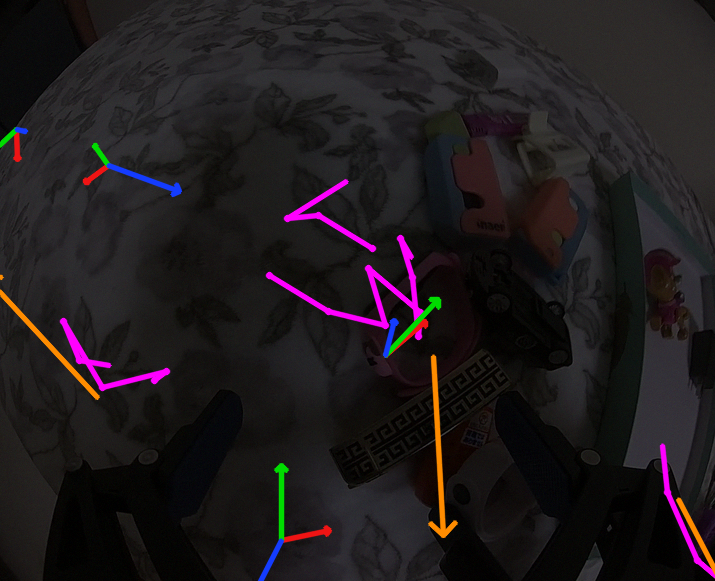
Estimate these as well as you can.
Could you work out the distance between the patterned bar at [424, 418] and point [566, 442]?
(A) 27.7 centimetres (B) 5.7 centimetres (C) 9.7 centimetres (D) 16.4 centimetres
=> B
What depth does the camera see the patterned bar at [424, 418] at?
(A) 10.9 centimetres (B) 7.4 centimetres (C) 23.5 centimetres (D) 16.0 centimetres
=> A
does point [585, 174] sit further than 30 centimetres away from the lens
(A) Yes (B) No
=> B
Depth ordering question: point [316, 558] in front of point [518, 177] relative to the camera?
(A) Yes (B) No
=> A
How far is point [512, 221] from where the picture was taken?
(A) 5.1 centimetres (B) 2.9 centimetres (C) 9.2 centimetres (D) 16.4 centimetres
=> D
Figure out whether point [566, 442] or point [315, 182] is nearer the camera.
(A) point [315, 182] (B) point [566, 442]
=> B
